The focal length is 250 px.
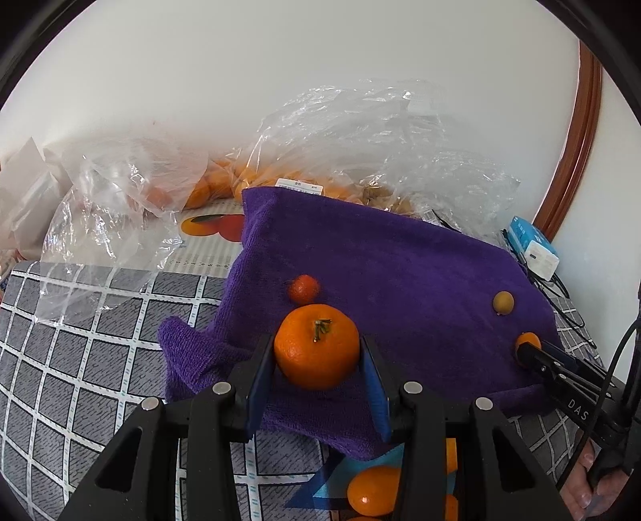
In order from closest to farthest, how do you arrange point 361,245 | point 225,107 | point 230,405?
point 230,405 → point 361,245 → point 225,107

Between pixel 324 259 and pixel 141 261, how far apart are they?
0.538ft

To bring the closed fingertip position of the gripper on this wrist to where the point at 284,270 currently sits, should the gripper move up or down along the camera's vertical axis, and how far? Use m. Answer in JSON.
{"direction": "up", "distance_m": 0.041}

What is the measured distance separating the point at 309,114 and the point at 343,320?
0.27m

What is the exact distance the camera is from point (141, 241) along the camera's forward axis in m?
0.17

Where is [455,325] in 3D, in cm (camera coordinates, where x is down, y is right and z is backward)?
(4.3, 12.7, -19.7)

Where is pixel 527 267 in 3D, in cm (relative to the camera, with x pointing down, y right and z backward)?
(-2.1, 38.8, -33.0)

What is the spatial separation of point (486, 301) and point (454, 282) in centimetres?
4.6

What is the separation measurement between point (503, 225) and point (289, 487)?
621 millimetres

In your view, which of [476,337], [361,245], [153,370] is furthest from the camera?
[361,245]

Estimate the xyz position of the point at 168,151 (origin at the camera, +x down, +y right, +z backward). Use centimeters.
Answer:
(-15.3, -17.8, -22.7)

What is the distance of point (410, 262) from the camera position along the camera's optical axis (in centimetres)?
25.5

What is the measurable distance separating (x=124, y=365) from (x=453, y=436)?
18.1 centimetres

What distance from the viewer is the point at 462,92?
27.3 cm

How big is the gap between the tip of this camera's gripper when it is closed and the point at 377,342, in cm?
6.2

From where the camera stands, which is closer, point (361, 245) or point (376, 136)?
point (361, 245)

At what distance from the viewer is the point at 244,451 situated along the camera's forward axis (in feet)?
0.35

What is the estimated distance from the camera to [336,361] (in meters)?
0.10

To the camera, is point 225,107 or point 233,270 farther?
point 225,107

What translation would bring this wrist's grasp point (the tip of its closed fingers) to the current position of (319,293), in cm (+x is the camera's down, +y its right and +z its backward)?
(-2.3, 0.2, -6.4)

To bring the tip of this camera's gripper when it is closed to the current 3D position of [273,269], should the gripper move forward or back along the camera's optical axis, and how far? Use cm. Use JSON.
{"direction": "forward", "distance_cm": 5.0}

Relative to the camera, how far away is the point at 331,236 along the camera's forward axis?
0.25 metres

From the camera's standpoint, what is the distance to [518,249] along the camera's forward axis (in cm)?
37.4

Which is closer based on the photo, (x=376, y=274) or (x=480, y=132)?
(x=376, y=274)

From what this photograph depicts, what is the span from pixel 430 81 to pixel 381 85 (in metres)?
0.15

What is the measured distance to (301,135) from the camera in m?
0.28

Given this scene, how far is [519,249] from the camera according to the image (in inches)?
14.47
